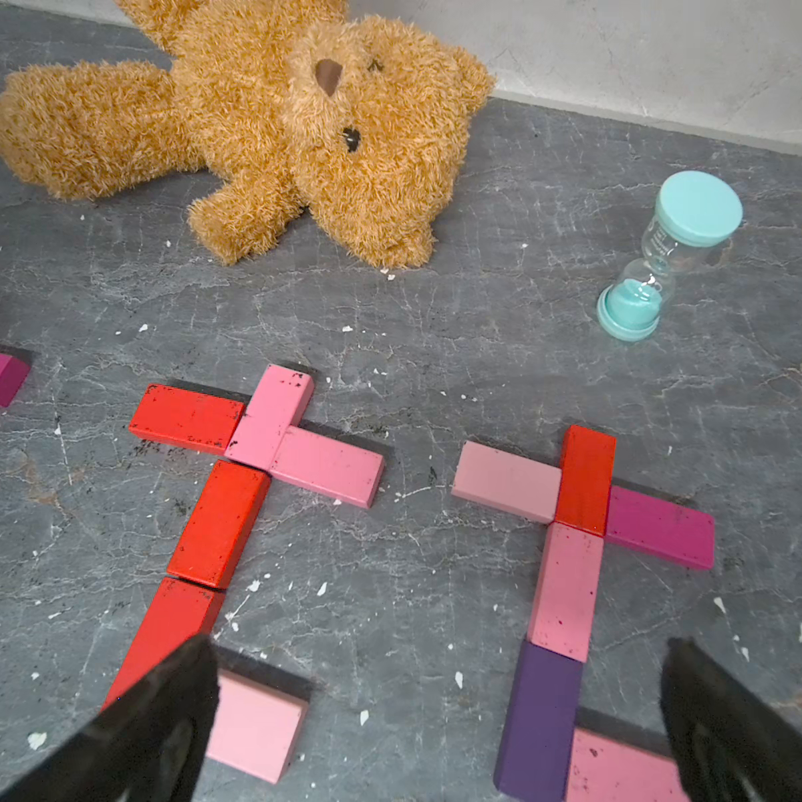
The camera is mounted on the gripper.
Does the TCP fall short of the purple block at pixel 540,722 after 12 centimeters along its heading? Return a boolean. false
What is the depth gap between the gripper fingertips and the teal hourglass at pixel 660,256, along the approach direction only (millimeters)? I'd say 208 millimeters.
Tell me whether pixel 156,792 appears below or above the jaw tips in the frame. In the frame, pixel 156,792 is below the jaw tips.
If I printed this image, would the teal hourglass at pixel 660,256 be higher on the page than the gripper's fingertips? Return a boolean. True.
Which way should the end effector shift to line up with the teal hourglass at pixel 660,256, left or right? Right, as far as I can tell.
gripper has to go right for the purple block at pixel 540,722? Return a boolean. true
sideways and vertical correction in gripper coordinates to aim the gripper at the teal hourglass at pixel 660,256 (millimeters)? Shift 123 millimeters to the right and 42 millimeters up.
